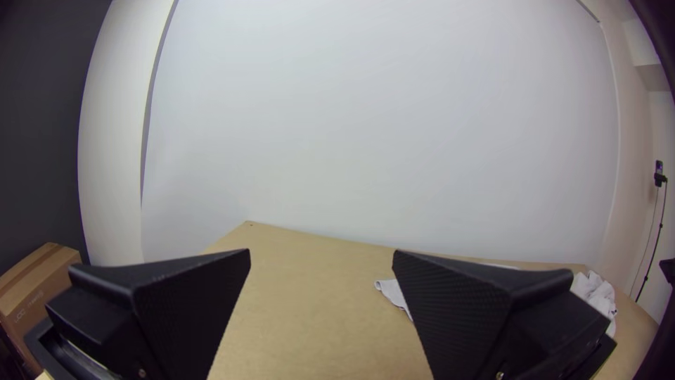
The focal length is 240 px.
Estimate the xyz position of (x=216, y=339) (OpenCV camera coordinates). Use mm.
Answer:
(-39, 54, 71)

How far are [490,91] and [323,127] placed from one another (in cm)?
45.5

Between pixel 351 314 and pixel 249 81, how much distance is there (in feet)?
1.80

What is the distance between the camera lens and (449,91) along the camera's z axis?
496 millimetres

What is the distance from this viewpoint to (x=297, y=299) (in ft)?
1.03

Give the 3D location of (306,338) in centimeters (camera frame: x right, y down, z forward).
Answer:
(-1.8, 16.6, 24.1)

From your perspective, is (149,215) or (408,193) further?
(149,215)

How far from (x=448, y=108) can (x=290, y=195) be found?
0.44 metres

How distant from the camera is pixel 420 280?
0.271 feet

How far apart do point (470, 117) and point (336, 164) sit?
35.9 centimetres

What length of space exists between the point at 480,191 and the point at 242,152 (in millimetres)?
610

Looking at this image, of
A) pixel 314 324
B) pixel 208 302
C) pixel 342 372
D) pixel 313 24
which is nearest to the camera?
pixel 208 302

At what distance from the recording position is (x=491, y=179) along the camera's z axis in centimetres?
51.9

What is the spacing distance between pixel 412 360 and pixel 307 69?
58.9cm

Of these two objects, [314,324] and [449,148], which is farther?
[449,148]

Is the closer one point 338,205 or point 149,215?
point 338,205

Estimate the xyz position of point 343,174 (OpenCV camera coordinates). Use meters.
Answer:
(0.048, -0.042, 0.555)

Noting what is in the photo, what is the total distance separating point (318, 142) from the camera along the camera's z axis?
54.8 cm

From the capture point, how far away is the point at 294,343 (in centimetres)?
23.2

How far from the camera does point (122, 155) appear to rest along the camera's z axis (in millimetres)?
623

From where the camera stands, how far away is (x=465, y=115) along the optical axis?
1.643ft

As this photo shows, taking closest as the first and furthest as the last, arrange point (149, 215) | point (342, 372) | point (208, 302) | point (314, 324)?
1. point (208, 302)
2. point (342, 372)
3. point (314, 324)
4. point (149, 215)

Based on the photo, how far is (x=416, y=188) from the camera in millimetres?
544
